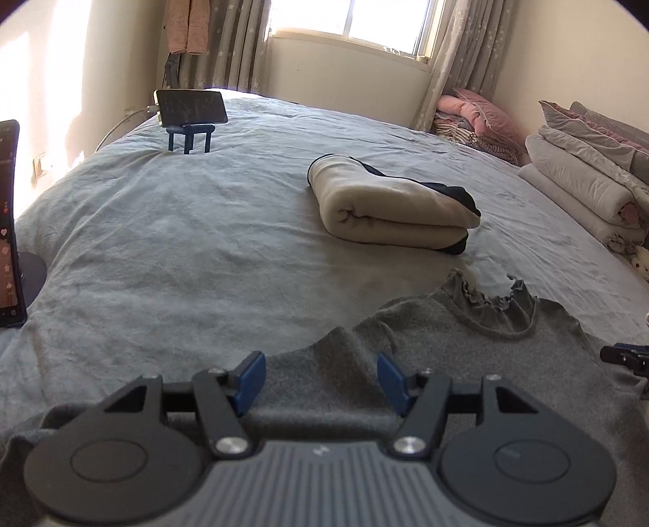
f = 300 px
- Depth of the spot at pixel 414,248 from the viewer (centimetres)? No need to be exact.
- 33 cm.
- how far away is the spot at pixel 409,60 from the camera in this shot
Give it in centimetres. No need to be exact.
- That's 178 cm.
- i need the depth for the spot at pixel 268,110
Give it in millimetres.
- Roughly 914 mm.
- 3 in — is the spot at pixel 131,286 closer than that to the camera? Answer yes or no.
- No
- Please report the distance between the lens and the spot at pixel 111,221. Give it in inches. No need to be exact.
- 10 in, roughly.
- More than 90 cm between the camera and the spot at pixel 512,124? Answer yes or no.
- Yes
